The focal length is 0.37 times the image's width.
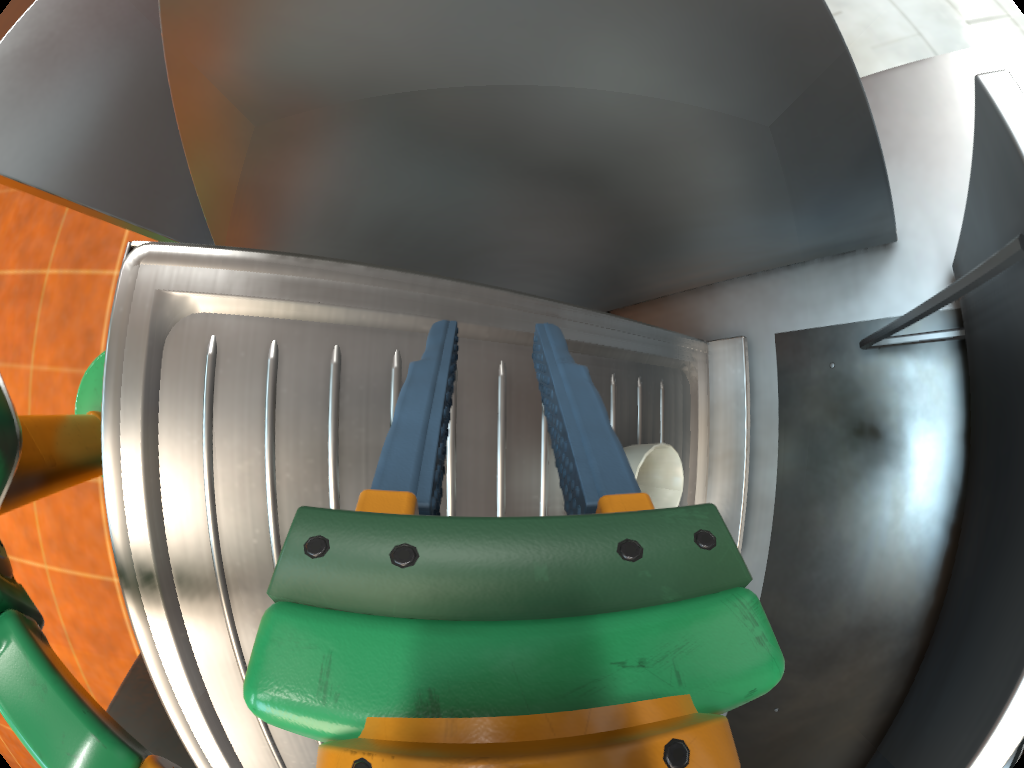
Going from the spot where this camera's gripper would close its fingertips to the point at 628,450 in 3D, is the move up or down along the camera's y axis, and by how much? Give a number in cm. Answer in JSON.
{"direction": "down", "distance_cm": 8.2}

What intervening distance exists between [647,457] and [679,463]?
3.6 cm

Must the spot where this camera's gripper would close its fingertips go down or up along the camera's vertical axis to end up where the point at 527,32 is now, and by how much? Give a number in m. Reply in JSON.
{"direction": "up", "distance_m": 0.162}

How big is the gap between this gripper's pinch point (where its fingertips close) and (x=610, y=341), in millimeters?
241

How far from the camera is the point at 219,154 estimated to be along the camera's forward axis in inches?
7.76

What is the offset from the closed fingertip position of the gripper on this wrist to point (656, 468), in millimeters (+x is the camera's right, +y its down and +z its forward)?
(156, 107, 200)

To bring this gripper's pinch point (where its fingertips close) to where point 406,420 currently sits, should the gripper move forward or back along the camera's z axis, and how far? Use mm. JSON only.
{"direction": "back", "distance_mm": 67}

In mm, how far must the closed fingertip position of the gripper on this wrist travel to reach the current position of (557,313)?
188

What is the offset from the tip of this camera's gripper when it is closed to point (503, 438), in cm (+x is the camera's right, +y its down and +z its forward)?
(0.0, 6.4, 14.2)

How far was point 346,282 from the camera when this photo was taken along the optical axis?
24.3 cm

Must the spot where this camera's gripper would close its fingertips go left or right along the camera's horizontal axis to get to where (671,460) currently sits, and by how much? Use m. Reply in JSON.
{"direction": "right", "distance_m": 0.165}

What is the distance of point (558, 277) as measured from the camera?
516 millimetres

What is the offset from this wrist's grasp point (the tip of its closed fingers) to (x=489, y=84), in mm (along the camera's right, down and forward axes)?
(-6, -159, 11)

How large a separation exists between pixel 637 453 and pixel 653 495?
77 mm

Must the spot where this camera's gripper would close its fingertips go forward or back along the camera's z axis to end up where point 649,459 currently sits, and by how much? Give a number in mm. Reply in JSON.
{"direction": "forward", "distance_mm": 202}

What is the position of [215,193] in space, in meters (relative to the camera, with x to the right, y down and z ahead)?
(-0.275, -0.177, 0.246)

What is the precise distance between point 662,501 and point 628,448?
0.239ft

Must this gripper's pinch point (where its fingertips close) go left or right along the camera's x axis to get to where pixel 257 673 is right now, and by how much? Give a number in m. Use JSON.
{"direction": "left", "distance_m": 0.027}

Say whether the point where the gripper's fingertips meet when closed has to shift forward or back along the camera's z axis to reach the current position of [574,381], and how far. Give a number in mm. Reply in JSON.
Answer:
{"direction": "back", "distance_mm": 45}

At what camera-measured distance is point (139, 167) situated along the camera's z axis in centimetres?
23.9
